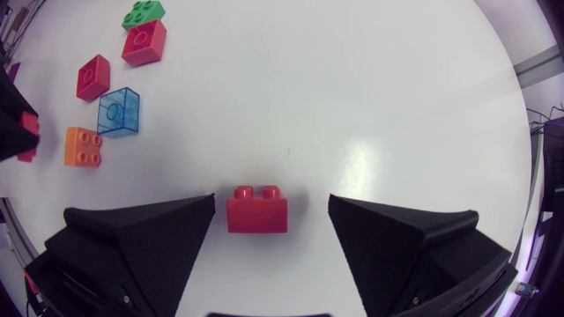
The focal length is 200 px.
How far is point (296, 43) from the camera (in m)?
0.144
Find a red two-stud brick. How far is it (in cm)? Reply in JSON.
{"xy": [257, 211], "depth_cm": 10.0}
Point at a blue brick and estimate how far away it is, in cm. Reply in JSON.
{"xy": [118, 109], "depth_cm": 11.1}
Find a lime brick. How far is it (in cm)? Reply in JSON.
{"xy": [147, 10], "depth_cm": 12.3}
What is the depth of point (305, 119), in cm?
13.8
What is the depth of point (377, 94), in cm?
14.3
